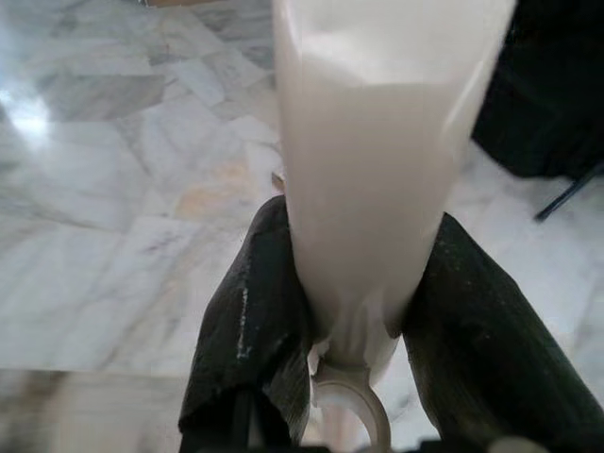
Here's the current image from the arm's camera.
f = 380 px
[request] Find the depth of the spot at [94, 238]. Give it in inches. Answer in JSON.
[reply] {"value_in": 37.3}
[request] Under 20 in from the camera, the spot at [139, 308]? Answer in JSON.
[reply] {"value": false}
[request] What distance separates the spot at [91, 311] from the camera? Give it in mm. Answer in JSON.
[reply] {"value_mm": 842}
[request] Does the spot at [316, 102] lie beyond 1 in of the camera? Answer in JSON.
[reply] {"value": true}
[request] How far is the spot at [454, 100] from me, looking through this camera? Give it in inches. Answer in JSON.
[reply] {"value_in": 2.6}
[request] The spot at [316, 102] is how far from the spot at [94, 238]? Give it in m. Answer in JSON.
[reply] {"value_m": 1.019}
